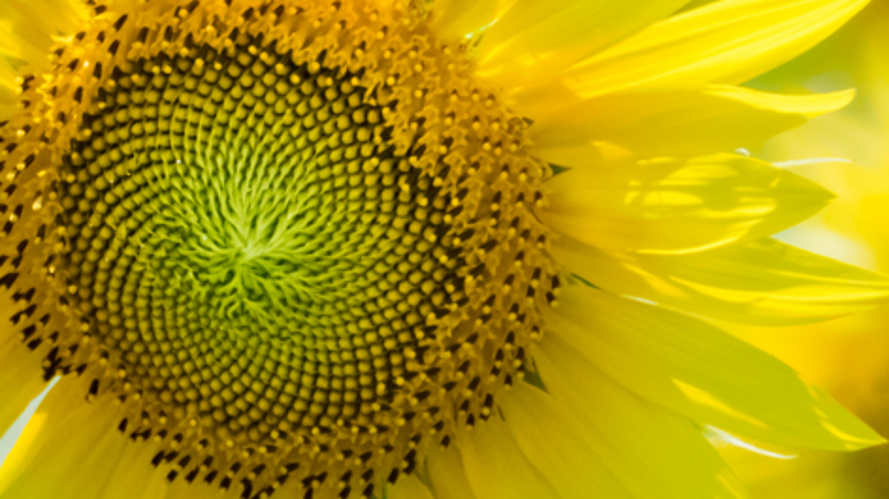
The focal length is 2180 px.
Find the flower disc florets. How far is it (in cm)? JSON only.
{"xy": [272, 230], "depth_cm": 31.5}
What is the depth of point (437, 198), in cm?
31.9
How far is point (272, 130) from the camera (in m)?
0.32
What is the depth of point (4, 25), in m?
0.33
